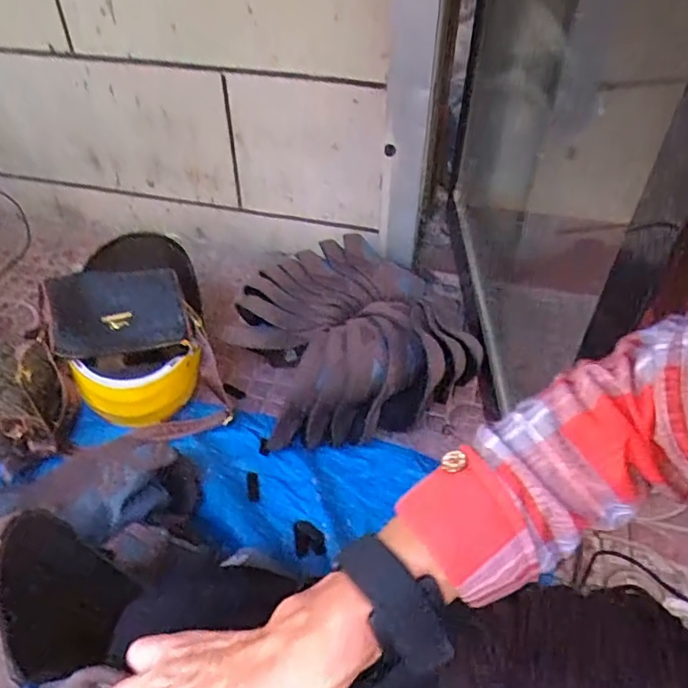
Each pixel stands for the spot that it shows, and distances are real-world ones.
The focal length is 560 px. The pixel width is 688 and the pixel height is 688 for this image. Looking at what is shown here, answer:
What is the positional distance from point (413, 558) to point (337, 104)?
94.8 centimetres

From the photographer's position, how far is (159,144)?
120.6cm

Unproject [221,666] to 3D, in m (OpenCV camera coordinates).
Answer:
(-0.055, 0.143, 0.247)

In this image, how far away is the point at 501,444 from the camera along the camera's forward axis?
0.266 metres

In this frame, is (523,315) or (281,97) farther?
(523,315)

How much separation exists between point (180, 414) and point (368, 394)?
33.5 cm

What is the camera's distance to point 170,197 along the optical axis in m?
1.308

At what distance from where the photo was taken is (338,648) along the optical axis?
23.4 centimetres

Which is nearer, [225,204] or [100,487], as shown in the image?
[100,487]

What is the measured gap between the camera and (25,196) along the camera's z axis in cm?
138.2

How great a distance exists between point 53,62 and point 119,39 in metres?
0.143

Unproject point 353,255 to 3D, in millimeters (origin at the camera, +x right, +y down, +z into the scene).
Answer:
(18, -179, 1118)

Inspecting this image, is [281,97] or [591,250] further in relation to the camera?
[591,250]

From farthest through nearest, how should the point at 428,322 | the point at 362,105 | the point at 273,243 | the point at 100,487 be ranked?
1. the point at 273,243
2. the point at 362,105
3. the point at 428,322
4. the point at 100,487

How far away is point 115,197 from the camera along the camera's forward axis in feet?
4.399

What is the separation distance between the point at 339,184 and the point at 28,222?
0.835 meters

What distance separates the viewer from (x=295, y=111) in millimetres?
1054

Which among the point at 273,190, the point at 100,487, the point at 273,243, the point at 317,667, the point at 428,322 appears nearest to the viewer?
the point at 317,667

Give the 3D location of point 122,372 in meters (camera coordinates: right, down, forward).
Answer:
(-0.360, 0.046, 0.907)

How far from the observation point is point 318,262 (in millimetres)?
1077

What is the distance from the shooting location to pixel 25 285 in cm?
123.6

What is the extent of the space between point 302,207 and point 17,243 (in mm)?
715

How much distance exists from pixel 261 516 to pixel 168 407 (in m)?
0.242
